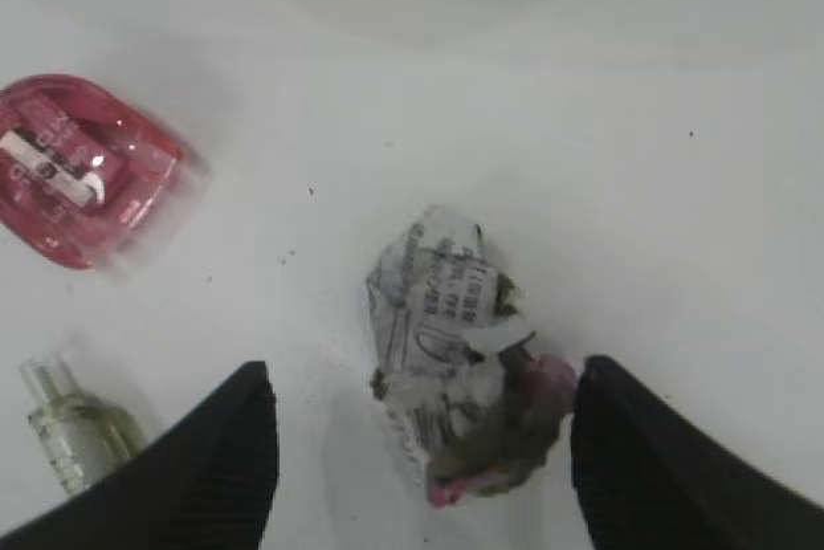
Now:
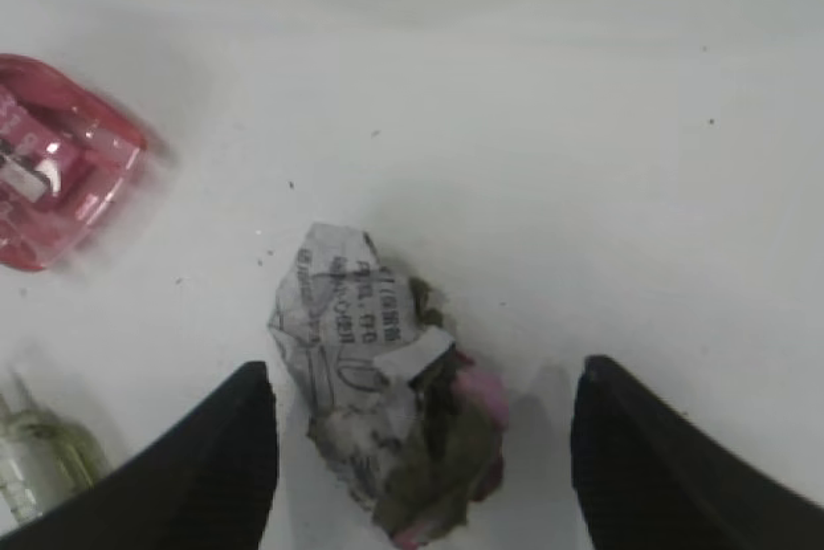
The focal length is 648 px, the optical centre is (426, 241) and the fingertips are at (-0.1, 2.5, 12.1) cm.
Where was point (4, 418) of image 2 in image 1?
[54, 400]
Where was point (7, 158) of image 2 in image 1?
[58, 168]
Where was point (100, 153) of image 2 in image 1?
[141, 163]
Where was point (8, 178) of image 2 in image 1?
[60, 186]
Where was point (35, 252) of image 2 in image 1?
[81, 252]
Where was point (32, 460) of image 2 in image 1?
[79, 438]
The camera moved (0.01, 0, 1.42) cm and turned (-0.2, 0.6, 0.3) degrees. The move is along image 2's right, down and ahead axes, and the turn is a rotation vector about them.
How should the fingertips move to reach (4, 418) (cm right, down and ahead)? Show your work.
In image 1: (54, 400)
Lens distortion: small
Corrected for the turn = (54, 400) rotated by (0.2, -0.6, -0.3) degrees = (46, 401)
Parallax in x = 46 - 4 = 42 px
Pixels from centre = 46 - 426 = -380 px
Depth = (focal length * move right - pixels from centre * move ahead) / parallax = (648 * 0.01 - (-380) * 1.42) / 42 = (6.48 - (-539.6)) / 42 = 546.08 / 42 = 13.0 cm
Right of the camera = (x - centre x) * depth / focal length = (4 - 426) * 13.0 / 648 = -8.5 cm
Down from the camera = (y - centre y) * depth / focal length = (418 - 241) * 13.0 / 648 = 3.6 cm
Offset = (right, down, depth) - fingertips = (-8.5, 3.6, 13.0) - (-0.1, 2.5, 12.1) = (-8.4, 1.1, 0.9) cm
Is that point where the fingertips would close? no
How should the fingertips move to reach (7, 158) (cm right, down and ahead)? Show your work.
In image 1: (58, 168)
Lens distortion: small
Corrected for the turn = (58, 168) rotated by (0.2, -0.6, -0.3) degrees = (48, 167)
Parallax in x = 48 - 7 = 41 px
Pixels from centre = 48 - 426 = -378 px
Depth = (focal length * move right - pixels from centre * move ahead) / parallax = (648 * 0.01 - (-378) * 1.42) / 41 = (6.48 - (-536.76)) / 41 = 543.24 / 41 = 13.2 cm
Right of the camera = (x - centre x) * depth / focal length = (7 - 426) * 13.2 / 648 = -8.5 cm
Down from the camera = (y - centre y) * depth / focal length = (158 - 241) * 13.2 / 648 = -1.7 cm
Offset = (right, down, depth) - fingertips = (-8.5, -1.7, 13.2) - (-0.1, 2.5, 12.1) = (-8.4, -4.2, 1.1) cm
Is that point where the fingertips would close? no
